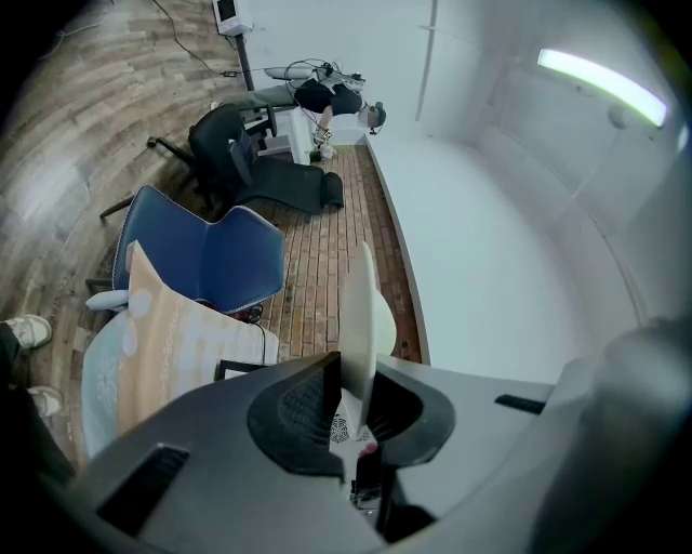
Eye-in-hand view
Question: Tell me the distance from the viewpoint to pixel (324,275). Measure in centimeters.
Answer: 91.4

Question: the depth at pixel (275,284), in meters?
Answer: 0.676

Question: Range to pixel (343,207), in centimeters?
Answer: 118.9

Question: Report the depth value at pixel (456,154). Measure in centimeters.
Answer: 153.6

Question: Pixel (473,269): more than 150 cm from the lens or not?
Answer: no

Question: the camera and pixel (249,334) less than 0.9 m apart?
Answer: yes

